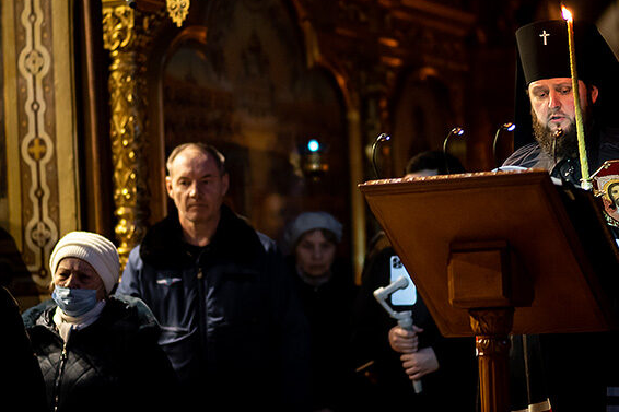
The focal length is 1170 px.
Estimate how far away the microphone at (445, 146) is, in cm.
340.0
